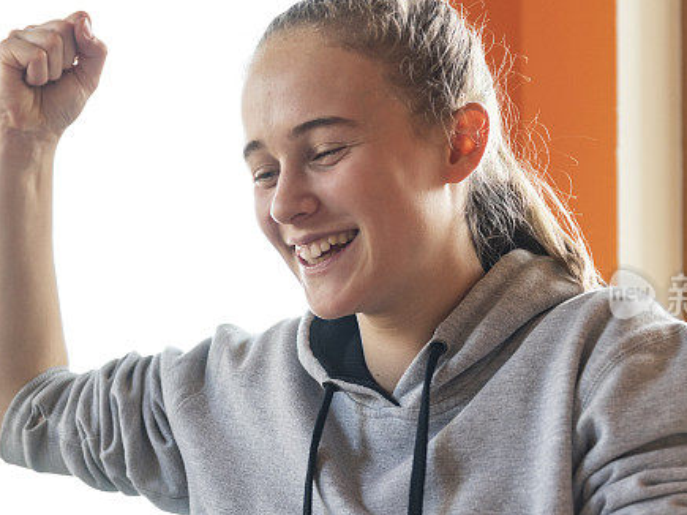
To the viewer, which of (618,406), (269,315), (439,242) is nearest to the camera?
(618,406)

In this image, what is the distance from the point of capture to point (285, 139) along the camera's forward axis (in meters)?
1.27

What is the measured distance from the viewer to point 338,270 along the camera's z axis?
127cm

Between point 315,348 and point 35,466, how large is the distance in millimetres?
366

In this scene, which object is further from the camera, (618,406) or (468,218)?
(468,218)

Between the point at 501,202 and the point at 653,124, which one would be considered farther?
the point at 653,124

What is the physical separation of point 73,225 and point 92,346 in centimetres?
23

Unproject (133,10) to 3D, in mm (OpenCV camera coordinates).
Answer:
(-399, -469, 2513)

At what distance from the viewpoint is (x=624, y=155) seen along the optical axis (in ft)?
8.32

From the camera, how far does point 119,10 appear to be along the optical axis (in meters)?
2.51

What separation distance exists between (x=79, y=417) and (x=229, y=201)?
1.06m

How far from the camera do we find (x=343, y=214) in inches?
49.7

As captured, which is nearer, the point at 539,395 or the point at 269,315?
the point at 539,395

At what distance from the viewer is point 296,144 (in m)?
1.27

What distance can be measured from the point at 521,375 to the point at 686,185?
1.53 meters

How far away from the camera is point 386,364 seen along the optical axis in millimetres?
1359

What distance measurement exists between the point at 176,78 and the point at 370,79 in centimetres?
127

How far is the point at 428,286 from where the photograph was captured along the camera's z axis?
1323 millimetres

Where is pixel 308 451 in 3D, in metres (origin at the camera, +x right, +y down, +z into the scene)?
(-0.03, 0.19, 1.30)

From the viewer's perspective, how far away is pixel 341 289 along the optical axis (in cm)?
127

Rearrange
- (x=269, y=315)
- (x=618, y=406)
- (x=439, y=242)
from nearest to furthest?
1. (x=618, y=406)
2. (x=439, y=242)
3. (x=269, y=315)

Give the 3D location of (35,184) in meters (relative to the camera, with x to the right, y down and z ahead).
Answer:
(-0.35, -0.08, 1.51)

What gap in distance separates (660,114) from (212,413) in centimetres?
149
